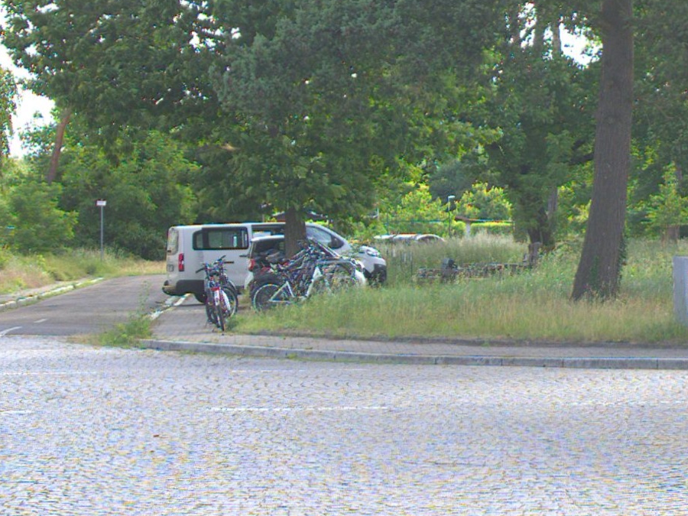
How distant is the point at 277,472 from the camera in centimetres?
1662

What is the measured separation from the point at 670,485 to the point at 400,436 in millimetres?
4041

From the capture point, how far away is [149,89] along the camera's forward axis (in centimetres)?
5076

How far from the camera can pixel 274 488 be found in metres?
15.5

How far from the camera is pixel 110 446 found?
18.5 meters

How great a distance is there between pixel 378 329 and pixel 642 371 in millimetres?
9364

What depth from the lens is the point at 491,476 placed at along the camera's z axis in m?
15.9

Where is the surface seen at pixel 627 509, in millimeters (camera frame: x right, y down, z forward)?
(1545, 1365, 14258)

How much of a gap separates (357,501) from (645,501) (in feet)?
5.30

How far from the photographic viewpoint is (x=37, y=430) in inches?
796

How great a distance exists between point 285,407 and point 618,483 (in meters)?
7.30

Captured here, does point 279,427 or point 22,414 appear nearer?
point 279,427

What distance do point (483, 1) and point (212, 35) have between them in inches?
633

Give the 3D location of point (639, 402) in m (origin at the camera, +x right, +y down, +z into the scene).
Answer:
(2.55, 1.24, 22.54)

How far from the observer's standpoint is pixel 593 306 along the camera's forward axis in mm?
38299

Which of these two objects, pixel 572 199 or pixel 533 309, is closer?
pixel 533 309

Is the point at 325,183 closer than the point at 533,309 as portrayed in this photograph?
No

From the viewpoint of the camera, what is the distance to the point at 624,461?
17.2 m

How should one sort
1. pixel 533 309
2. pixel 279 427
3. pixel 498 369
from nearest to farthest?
pixel 279 427 < pixel 498 369 < pixel 533 309

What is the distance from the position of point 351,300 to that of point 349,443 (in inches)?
805

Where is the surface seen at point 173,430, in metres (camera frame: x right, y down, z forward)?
(-1.30, 1.30, 19.94)

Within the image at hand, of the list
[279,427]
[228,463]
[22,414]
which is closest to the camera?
[228,463]

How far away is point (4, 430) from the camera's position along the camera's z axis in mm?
20114
